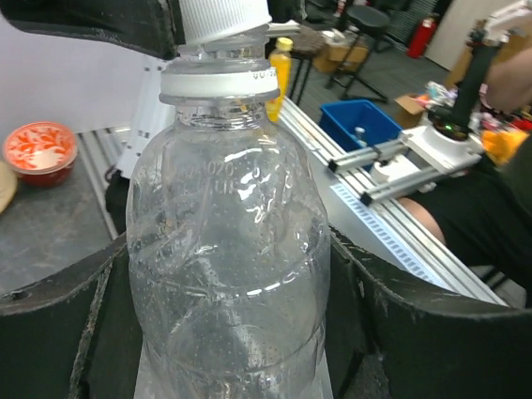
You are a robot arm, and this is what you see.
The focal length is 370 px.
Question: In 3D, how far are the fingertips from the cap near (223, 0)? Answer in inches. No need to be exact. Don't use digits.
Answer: Four inches.

